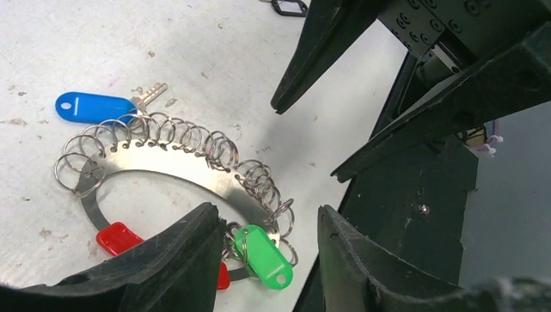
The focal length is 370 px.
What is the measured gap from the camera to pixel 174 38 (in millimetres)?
308

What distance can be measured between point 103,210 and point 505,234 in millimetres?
405

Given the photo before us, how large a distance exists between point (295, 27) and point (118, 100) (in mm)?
211

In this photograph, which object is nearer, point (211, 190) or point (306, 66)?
point (306, 66)

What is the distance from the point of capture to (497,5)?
12.9 cm

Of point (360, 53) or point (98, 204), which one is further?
point (360, 53)

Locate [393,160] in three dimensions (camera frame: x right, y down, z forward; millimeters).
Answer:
(117, 4, 368)

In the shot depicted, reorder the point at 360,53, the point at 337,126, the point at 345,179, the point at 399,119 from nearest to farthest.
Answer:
the point at 399,119, the point at 345,179, the point at 337,126, the point at 360,53

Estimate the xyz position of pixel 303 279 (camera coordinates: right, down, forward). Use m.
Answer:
(0.020, 0.089, 0.264)

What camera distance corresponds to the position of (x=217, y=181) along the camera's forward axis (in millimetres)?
266

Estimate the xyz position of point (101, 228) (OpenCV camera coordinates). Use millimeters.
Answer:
(-101, 42, 214)

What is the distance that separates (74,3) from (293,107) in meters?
0.189

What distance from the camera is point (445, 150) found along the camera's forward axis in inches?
16.45

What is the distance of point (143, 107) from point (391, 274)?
0.231 metres

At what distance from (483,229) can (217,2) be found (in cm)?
35.6

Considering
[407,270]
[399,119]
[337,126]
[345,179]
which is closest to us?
[407,270]

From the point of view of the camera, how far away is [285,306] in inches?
9.78

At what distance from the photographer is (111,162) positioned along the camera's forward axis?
237 millimetres

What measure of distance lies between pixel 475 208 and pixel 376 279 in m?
0.383

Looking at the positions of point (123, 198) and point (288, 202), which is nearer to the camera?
point (123, 198)

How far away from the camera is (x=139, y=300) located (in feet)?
0.219

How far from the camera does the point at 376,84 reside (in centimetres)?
41.5

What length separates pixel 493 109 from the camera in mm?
138
